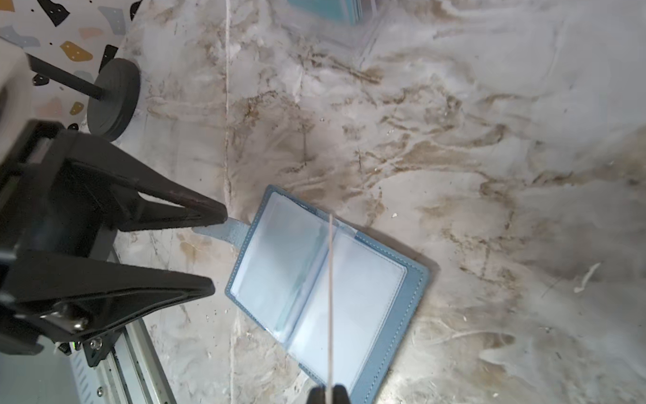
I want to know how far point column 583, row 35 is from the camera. 186 millimetres
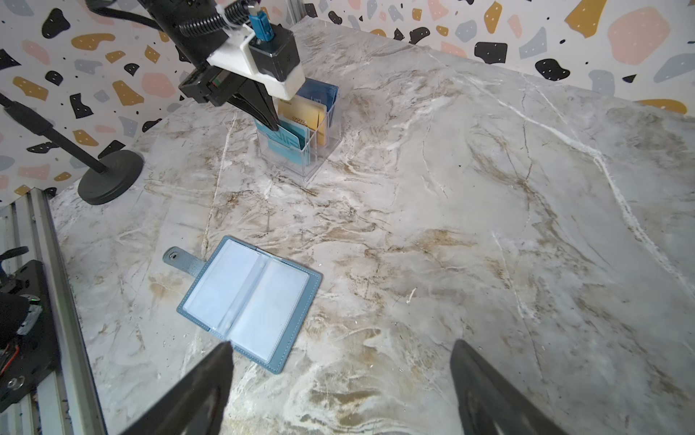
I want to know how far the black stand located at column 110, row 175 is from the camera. 442 millimetres
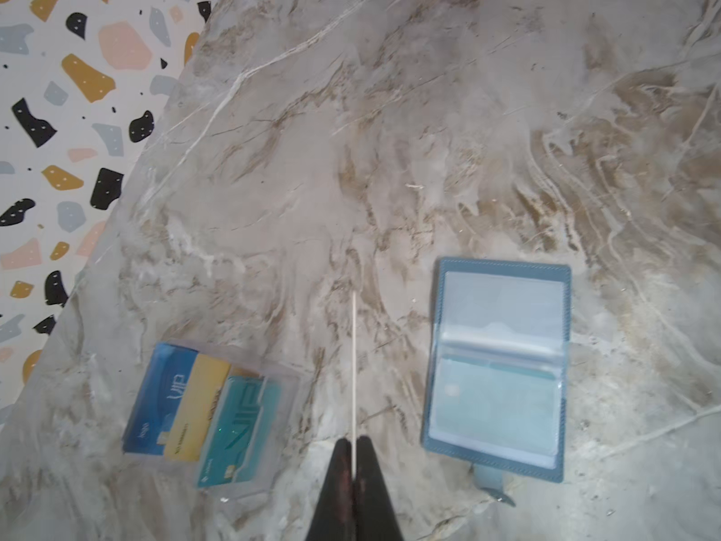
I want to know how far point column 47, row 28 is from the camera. 333 millimetres
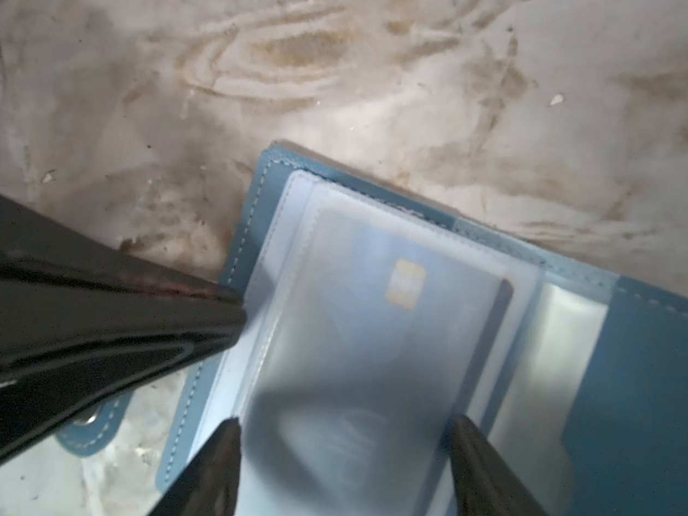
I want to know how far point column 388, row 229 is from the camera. 99 millimetres
